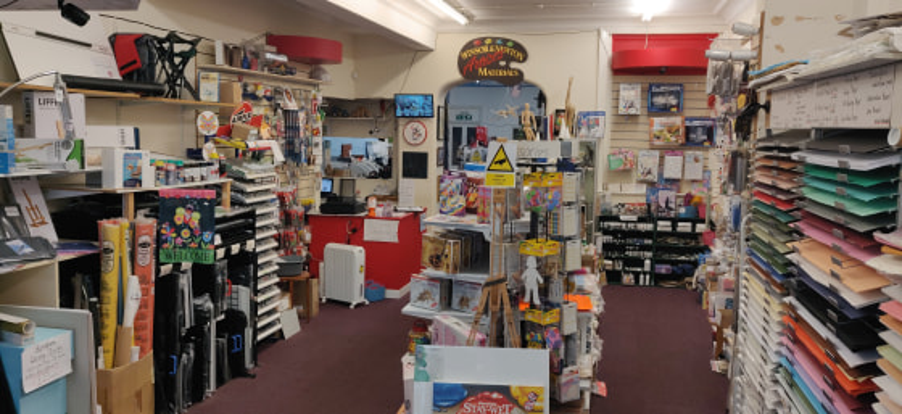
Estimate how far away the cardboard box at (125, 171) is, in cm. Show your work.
Edges: (101, 172), (153, 172)
Actual span ≈ 34.9 cm
Apparent span = 153 - 101 = 52 px
Focal length ≈ 670 px
Distance = focal length * actual span / apparent span = 670 * 34.9 / 52 = 449.7 cm
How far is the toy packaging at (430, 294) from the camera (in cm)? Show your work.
Edges: (409, 292), (451, 292)
Actual span ≈ 30.8 cm
Apparent span = 451 - 409 = 42 px
Distance = focal length * actual span / apparent span = 670 * 30.8 / 42 = 491.3 cm
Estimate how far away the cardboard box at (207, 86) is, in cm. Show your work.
Edges: (209, 72), (209, 101)
Actual span ≈ 26.1 cm
Apparent span = 101 - 72 = 29 px
Distance = focal length * actual span / apparent span = 670 * 26.1 / 29 = 603.0 cm
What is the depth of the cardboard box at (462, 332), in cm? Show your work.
Edges: (431, 334), (486, 336)
Actual span ≈ 34.2 cm
Apparent span = sqrt((486 - 431)^2 + (336 - 334)^2) = 55 px
Distance = focal length * actual span / apparent span = 670 * 34.2 / 55 = 416.6 cm
